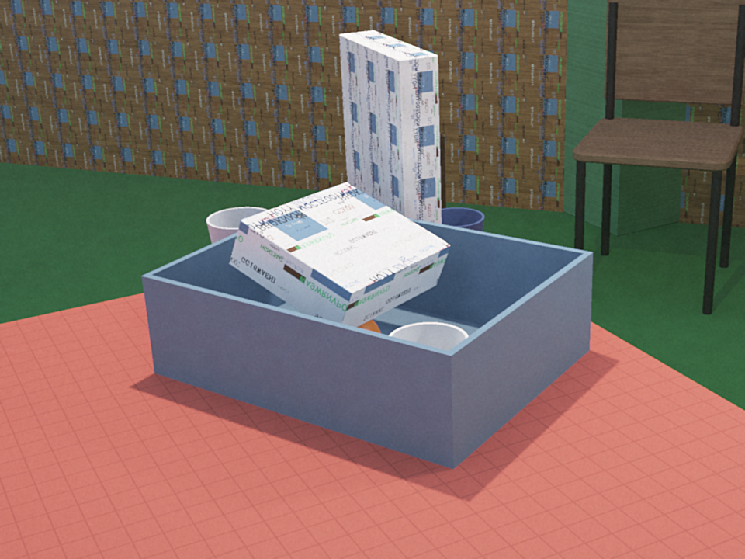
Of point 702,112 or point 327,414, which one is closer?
point 327,414

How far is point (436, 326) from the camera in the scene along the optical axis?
1.197 meters

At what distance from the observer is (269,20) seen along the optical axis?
4369 millimetres

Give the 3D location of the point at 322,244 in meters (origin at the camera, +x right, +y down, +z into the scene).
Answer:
(-0.054, -0.037, 1.234)

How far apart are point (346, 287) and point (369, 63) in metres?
0.385

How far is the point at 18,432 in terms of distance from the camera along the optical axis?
119.2 centimetres

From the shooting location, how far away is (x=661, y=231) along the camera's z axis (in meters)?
3.953

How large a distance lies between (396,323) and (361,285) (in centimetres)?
22.0

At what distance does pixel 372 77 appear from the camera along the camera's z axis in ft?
4.705

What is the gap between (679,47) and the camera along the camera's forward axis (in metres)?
3.441

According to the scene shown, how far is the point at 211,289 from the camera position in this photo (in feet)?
4.423

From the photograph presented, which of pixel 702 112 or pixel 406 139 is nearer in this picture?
pixel 406 139

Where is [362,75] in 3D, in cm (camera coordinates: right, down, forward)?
(-1.3, -26.2, 146.6)

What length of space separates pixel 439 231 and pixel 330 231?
166 millimetres

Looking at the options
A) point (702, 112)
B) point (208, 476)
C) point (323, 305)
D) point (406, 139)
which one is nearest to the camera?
point (208, 476)

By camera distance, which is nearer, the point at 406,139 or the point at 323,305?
the point at 323,305

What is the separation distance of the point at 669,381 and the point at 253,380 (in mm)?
447

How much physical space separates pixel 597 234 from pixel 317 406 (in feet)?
9.610

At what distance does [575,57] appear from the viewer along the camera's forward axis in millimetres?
3927

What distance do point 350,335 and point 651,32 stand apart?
2.630m

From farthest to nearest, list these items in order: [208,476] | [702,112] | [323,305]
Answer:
1. [702,112]
2. [323,305]
3. [208,476]

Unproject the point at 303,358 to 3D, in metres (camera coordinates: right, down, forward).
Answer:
(-0.070, 0.080, 1.155)

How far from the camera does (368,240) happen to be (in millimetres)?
1272
